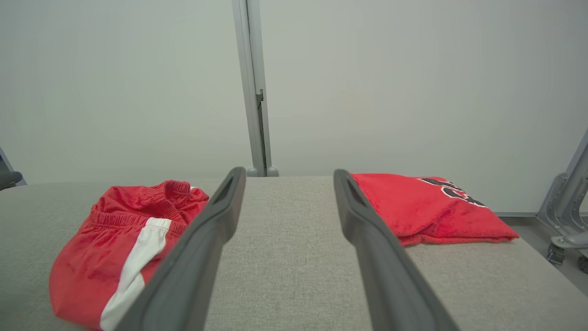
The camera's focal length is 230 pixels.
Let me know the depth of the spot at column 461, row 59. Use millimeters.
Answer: Approximately 580mm.
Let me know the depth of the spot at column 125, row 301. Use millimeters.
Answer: Approximately 185mm.
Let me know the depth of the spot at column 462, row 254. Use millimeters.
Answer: Approximately 268mm.
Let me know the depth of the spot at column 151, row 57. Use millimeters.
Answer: Approximately 629mm.
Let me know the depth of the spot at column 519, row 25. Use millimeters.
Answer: Approximately 532mm.
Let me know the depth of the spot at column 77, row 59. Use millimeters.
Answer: Approximately 640mm.
